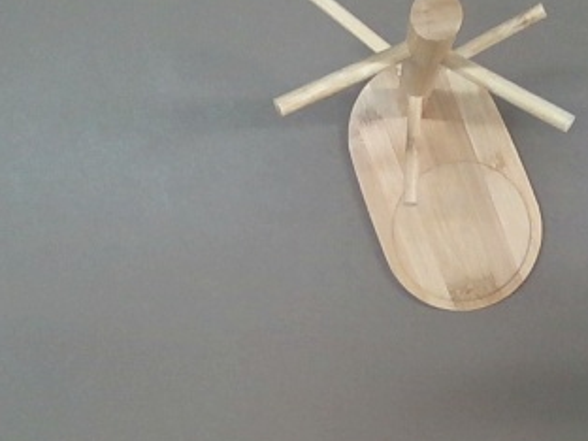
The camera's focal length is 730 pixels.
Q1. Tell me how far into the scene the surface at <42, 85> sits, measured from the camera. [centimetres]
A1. 66.4 centimeters

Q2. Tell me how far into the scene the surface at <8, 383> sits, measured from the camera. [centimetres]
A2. 67.3 centimeters

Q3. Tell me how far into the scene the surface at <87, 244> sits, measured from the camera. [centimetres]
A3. 66.2 centimeters

